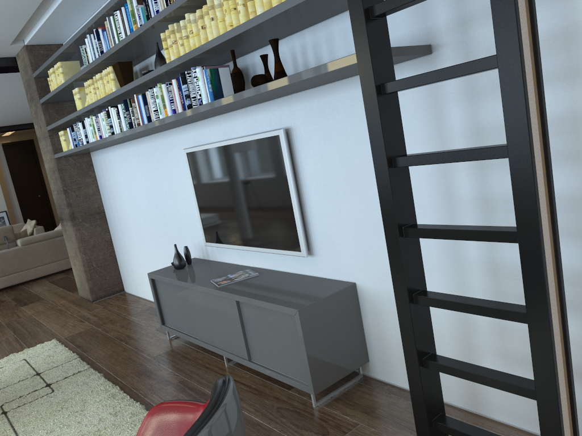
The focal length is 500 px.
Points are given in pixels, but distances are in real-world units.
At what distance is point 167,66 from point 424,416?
2.50 m

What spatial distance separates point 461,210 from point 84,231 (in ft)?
15.9

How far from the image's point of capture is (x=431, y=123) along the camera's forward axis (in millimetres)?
2291

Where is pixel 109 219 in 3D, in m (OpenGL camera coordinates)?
(-2.15, -0.02, -6.00)

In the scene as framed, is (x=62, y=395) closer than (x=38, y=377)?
Yes

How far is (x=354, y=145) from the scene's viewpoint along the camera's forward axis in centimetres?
269

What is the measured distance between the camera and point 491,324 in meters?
2.31

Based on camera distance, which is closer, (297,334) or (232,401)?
(232,401)

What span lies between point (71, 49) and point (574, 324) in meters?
4.56

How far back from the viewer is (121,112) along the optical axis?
4070 millimetres

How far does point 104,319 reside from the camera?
5.23 meters

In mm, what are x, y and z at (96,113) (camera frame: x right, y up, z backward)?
(-1897, 1016, -4912)

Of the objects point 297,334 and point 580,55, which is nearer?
point 580,55

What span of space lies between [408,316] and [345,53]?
1381mm

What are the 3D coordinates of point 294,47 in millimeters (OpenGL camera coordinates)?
(21, 963, -2852)

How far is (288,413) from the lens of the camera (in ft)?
9.25

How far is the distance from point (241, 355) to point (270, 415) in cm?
58

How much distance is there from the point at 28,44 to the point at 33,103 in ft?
2.15

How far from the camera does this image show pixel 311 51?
9.05ft

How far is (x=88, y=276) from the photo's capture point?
5.96m

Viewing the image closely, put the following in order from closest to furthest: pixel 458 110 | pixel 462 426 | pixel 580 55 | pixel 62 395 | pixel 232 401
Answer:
1. pixel 232 401
2. pixel 580 55
3. pixel 462 426
4. pixel 458 110
5. pixel 62 395

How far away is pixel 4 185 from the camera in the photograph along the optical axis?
14768 millimetres

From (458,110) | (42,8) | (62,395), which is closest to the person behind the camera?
(458,110)
